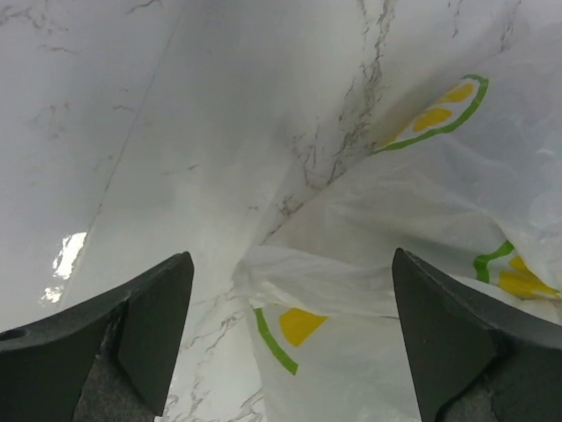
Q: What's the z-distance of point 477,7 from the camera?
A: Around 206 mm
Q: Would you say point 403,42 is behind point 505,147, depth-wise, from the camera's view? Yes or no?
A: Yes
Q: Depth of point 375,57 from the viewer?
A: Around 189 mm
